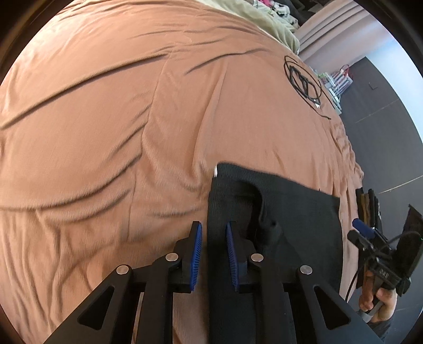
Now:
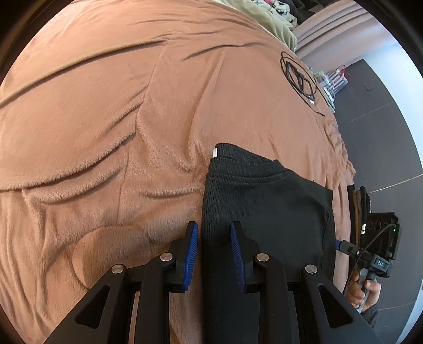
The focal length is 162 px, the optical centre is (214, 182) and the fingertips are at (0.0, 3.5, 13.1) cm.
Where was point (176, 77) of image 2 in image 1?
[179, 93]
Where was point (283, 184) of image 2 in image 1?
[285, 196]
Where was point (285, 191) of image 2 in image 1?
[288, 202]
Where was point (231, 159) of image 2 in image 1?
[231, 177]
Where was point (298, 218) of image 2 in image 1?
[303, 229]
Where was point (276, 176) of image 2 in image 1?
[277, 188]
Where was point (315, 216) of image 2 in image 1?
[320, 224]
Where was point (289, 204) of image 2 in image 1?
[293, 214]
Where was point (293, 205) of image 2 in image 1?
[297, 214]
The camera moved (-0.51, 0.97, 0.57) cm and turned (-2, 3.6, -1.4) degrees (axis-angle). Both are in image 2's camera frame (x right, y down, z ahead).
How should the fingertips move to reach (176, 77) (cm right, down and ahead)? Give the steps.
Match in image 1: (179, 93)
Lens distortion: too large to triangulate
Estimated depth ≈ 15.1 cm
Right of the camera ≈ -4.3 cm
Down from the camera ≈ -11.8 cm
From the fingertips = (right, down, depth) − fingertips = (-4.3, -11.8, 15.1) − (0.0, 3.5, 13.1) = (-4.3, -15.3, 2.0) cm
Between the fingers? no
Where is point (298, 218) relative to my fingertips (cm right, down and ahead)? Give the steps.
Match in image 1: (303, 229)
Lens distortion: too large to triangulate
Estimated depth ≈ 16.7 cm
Right of the camera ≈ 9.8 cm
Down from the camera ≈ 4.2 cm
From the fingertips = (right, down, depth) − fingertips = (9.8, 4.2, 16.7) − (0.0, 3.5, 13.1) = (9.8, 0.7, 3.6) cm
Between the fingers? no
